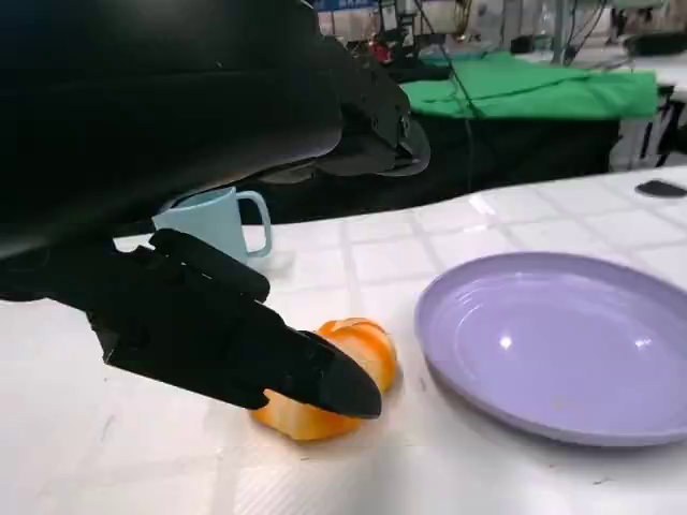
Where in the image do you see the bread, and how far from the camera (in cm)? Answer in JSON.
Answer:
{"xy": [311, 422], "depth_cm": 24.3}

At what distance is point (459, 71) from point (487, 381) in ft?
3.044

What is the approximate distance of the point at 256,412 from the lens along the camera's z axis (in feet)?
0.884

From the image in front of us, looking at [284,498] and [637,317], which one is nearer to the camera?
[284,498]

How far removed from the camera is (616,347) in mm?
294

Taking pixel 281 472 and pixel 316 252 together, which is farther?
pixel 316 252

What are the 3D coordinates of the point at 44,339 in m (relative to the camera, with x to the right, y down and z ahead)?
(-0.276, 0.073, 0.379)

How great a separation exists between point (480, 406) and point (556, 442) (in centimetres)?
4.6

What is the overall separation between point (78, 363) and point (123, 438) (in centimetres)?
11.1

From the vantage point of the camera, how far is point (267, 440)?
25.8 cm

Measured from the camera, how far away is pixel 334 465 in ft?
0.785

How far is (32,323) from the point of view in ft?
1.328

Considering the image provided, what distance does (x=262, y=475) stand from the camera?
238 mm

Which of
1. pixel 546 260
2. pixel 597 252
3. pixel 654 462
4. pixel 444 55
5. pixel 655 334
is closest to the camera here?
pixel 654 462

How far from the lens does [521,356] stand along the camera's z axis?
297 mm

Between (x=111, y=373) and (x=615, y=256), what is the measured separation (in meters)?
0.459

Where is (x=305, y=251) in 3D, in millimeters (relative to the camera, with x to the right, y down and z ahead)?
(-50, -9, 482)

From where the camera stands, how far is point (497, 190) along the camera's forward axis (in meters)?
0.590
